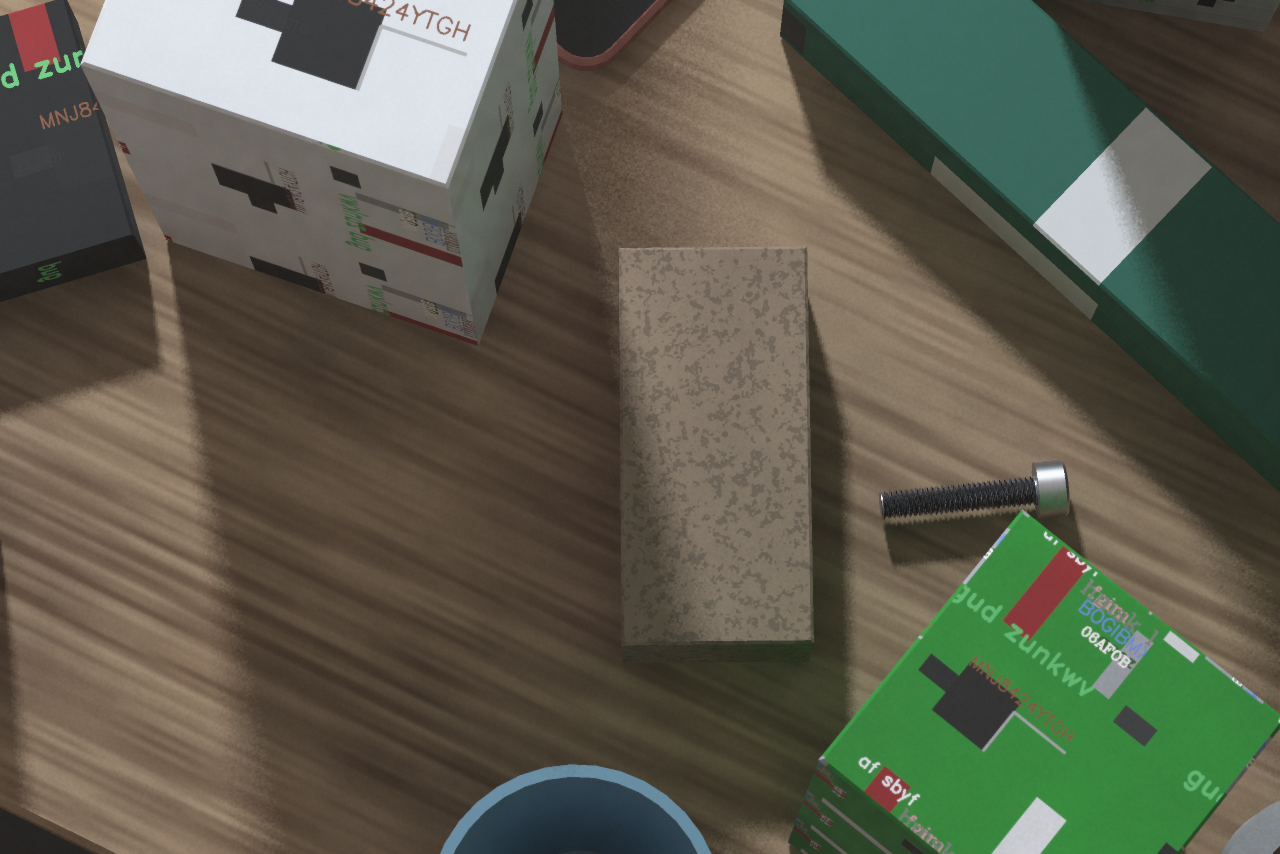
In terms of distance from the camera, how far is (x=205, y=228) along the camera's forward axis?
1052 millimetres

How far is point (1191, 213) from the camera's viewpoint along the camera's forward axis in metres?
1.05

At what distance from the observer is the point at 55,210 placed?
106.0 centimetres

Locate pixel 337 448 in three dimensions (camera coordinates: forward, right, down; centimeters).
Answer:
(107.4, -8.1, 0.6)

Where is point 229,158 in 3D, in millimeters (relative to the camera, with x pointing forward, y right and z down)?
(961, -98, -64)

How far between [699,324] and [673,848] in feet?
0.46

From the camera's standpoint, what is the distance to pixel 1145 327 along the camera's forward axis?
1.04m

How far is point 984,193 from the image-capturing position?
106.1 centimetres

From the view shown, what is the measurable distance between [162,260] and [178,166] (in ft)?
0.32

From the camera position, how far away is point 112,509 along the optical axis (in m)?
1.07

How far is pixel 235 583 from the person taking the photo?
106.7 centimetres

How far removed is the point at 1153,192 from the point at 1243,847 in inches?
6.74

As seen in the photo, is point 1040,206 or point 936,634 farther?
point 1040,206

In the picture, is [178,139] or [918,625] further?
[918,625]

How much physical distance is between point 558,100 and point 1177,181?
16.5 centimetres

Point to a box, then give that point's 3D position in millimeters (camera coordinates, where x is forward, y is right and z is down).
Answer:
(715, 455), at (1038, 19, 7)

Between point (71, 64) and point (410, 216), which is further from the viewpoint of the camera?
point (71, 64)

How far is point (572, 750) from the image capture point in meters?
1.06
